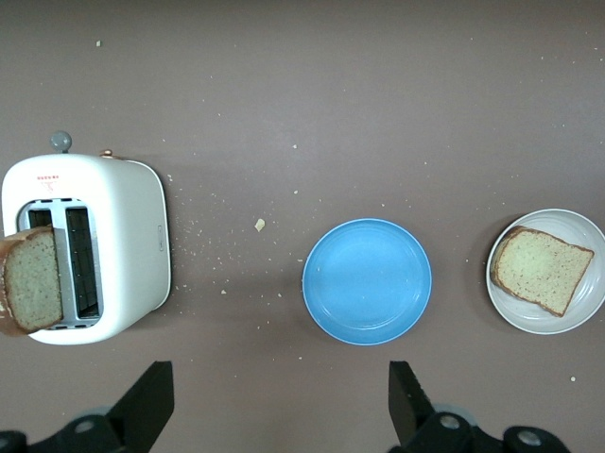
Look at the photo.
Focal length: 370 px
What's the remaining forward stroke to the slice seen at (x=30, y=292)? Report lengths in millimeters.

The slice seen at (x=30, y=292): 206 mm.

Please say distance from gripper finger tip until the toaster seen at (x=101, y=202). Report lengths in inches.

The gap is 13.4 in.

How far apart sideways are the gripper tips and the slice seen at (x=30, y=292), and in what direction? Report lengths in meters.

Looks like 0.272 m to the left.

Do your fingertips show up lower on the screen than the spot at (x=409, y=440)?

Nope.

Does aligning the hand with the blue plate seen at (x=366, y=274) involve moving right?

yep

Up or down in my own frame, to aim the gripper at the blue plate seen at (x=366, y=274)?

Shift down.

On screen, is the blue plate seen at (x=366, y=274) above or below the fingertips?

In the photo, the blue plate seen at (x=366, y=274) is above the fingertips.

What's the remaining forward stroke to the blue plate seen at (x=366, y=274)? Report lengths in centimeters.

Looks like 41.0 cm.

